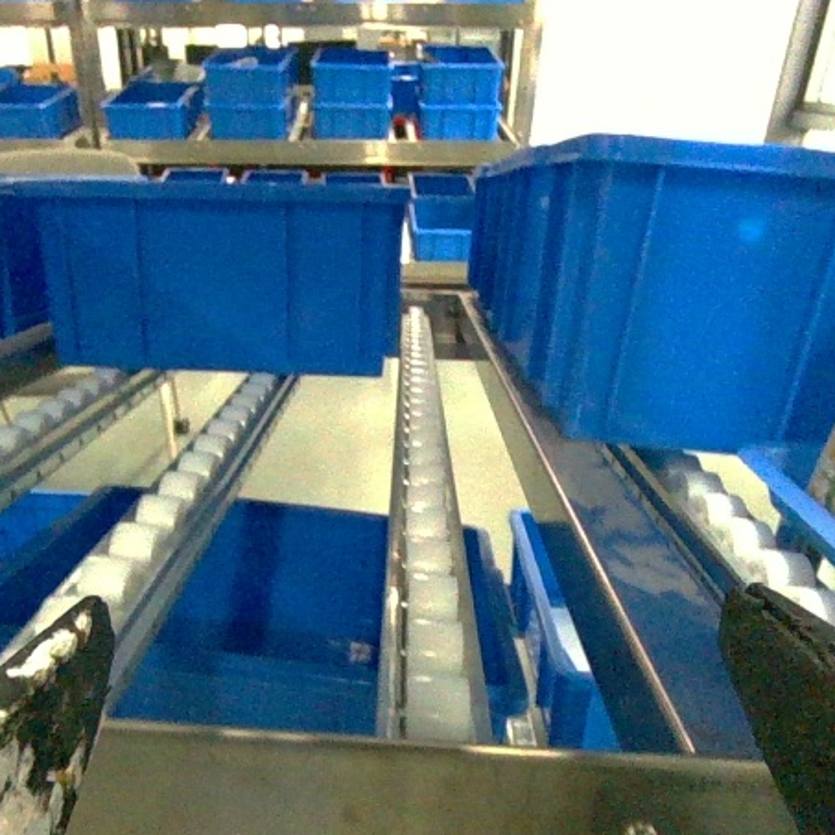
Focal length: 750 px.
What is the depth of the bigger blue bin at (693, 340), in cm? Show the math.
Actual size ≈ 17.0 cm
Edge pixels: (685, 449), (708, 142)
Size in pixels = √((708 - 685)² + (449 - 142)²) = 308 px
Depth = focal length · actual size / size in pixels = 750 · 17.0 / 308 = 41.4 cm
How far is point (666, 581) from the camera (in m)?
0.320
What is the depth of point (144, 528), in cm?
42.2
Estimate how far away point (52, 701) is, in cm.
8.1
